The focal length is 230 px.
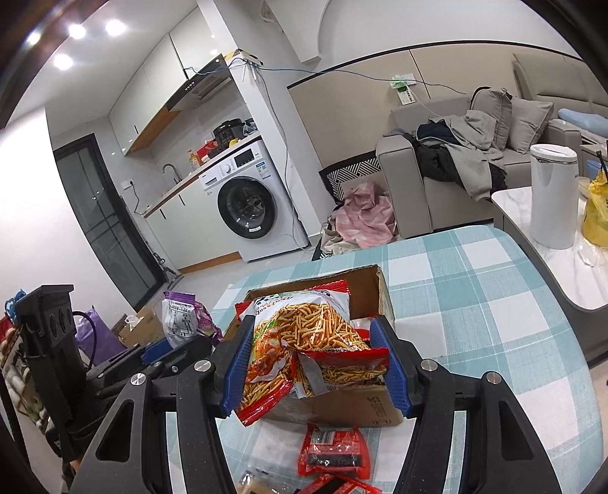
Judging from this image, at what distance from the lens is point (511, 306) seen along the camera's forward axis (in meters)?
0.25

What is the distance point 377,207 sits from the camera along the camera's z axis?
1.99m

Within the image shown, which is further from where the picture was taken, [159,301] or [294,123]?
[159,301]

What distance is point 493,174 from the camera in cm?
102.1

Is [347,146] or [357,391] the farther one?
[347,146]

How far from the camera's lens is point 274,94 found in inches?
62.48

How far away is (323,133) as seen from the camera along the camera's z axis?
7.140 feet

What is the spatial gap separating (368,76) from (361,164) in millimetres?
955

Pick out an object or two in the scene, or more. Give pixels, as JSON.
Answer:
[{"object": "dark window", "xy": [109, 215]}]

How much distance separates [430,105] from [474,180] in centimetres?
111.7

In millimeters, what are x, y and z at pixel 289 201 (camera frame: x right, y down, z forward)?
(-213, -511, 1879)

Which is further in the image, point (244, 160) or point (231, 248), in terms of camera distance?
point (231, 248)

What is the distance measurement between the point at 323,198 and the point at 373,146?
769 mm

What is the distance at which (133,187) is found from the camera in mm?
2407

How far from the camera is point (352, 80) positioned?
175.1cm

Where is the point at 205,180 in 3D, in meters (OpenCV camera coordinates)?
(-1.024, -0.769, 1.903)

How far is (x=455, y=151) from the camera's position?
109.9cm

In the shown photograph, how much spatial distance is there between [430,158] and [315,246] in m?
1.19
